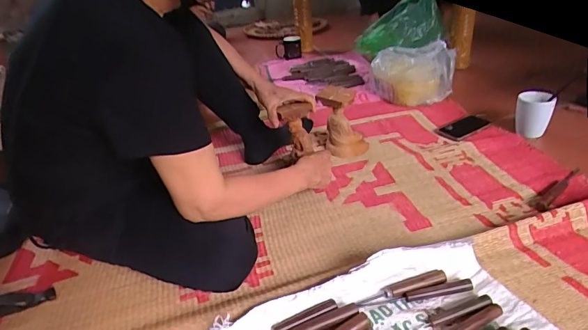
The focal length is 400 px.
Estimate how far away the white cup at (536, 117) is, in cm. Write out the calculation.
Endpoints: (535, 90), (535, 138)
Physical span ≈ 12.5 cm
Span in the image = 138 - 90 = 48 px
Depth = focal length × physical span / span in the image = 400 × 12.5 / 48 = 104.2 cm
